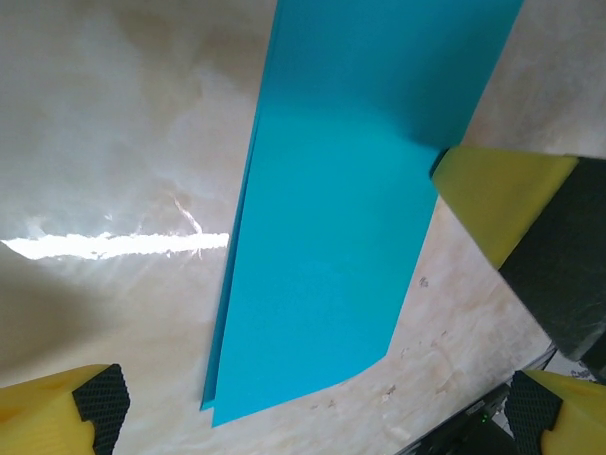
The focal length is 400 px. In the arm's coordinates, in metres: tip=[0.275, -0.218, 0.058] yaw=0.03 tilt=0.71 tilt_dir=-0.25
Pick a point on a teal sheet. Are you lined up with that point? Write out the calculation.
Teal sheet: at (374, 84)
Spot straight below the gripper: (225, 287)
Gap right in the image: about 0.057 m
Gap up in the image: about 0.052 m
Image right, in the arm's axes = (cos(yaw), sin(yaw)) = (cos(0.03), sin(0.03)) = (1.000, 0.030)
Image up, in the arm's axes = (-sin(yaw), cos(yaw)) = (-0.030, 1.000)
Move = gap right * image right + gap up * image up = 0.057 * (1.000, 0.030) + 0.052 * (-0.030, 1.000) = (0.055, 0.054) m
Goal = tip + move = (0.275, -0.218) + (0.055, 0.054) = (0.330, -0.164) m
Distance to move = sqrt(0.055^2 + 0.054^2) = 0.077 m
Lined up (within 0.02 m)? 0.077 >= 0.02, so no
